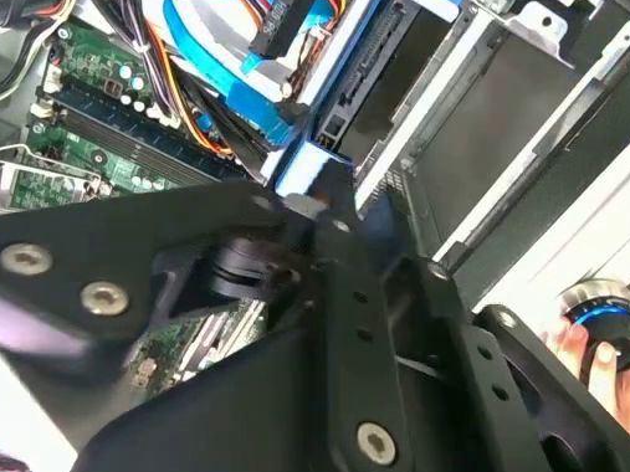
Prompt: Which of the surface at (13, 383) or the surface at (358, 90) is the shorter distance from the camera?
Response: The surface at (13, 383).

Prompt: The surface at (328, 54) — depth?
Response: 18.4 cm.

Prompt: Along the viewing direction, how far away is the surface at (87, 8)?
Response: 30.8 cm.

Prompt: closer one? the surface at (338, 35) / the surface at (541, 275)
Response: The surface at (338, 35).

